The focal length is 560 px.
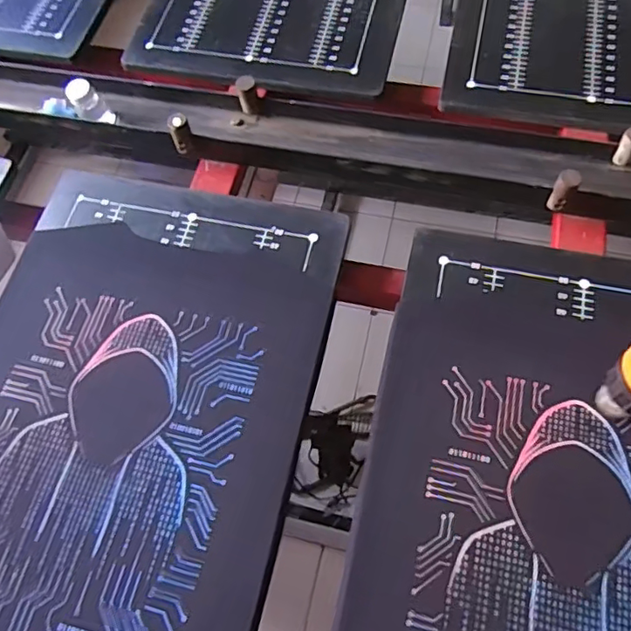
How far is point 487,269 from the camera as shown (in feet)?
2.122

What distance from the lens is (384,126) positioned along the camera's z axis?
0.752 meters

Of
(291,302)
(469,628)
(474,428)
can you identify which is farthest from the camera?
(291,302)

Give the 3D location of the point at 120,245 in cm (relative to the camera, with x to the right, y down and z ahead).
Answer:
(-24.9, -9.1, 71.6)

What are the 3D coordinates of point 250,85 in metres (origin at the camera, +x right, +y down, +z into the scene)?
(-0.085, -0.307, 0.725)

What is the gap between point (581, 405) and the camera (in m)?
0.582

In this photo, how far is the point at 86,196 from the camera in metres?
0.742

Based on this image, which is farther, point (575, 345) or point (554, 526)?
point (575, 345)

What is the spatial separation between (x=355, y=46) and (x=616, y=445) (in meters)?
0.642

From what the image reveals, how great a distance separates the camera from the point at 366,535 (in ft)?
1.833

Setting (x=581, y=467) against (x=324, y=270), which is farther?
(x=324, y=270)

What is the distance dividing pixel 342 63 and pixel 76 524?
2.250 feet

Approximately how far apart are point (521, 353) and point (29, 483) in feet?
1.800

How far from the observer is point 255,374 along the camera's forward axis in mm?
633

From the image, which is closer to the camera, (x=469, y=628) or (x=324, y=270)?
(x=469, y=628)

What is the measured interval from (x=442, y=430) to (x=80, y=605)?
1.294 feet

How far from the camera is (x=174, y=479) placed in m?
0.598

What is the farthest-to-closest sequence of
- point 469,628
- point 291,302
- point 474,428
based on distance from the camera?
point 291,302, point 474,428, point 469,628

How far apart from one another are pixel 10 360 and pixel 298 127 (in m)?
0.465

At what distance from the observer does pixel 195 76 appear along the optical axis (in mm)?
849

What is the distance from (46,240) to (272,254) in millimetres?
300

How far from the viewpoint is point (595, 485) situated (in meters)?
0.552

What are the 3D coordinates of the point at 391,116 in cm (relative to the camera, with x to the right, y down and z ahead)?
(10.7, -28.1, 76.1)
